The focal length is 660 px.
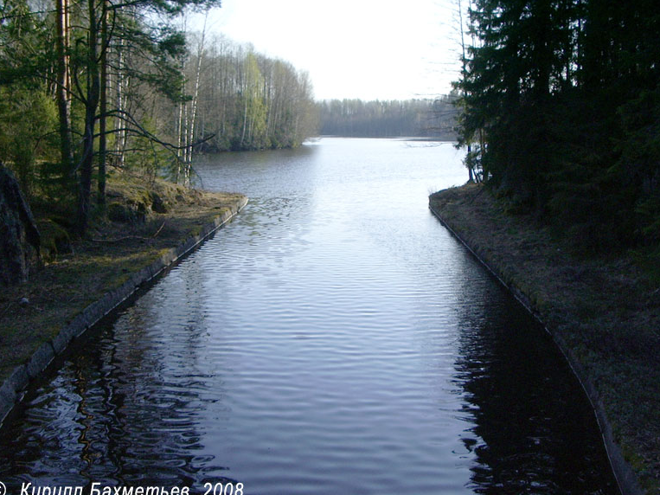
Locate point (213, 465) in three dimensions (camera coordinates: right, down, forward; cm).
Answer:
(-105, 196, 590)

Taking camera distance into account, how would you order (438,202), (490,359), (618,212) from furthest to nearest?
(438,202), (618,212), (490,359)

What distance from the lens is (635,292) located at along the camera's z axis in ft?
34.4

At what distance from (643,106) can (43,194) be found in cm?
1293

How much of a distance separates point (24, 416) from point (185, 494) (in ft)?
8.49

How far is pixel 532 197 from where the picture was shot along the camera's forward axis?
62.9ft

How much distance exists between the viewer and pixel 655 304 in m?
9.69

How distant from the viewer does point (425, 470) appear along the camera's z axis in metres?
5.87

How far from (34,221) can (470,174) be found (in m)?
22.0

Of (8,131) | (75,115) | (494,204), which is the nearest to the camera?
(8,131)

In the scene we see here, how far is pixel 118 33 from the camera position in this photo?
50.7ft

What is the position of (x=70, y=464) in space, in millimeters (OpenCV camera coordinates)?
(-2335, 1950, 5886)

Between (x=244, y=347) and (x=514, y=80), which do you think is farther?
(x=514, y=80)

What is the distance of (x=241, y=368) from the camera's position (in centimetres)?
853

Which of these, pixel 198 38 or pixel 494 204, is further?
pixel 198 38

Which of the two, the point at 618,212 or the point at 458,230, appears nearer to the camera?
the point at 618,212

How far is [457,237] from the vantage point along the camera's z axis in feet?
65.4

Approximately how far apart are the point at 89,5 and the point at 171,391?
10.9 meters

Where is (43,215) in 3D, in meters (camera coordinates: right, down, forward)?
(-6.59, -0.75, 15.07)

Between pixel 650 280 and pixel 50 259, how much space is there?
10.8 metres

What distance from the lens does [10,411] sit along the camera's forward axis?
7005mm

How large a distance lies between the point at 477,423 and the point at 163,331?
5.36 meters

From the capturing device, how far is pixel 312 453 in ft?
20.1
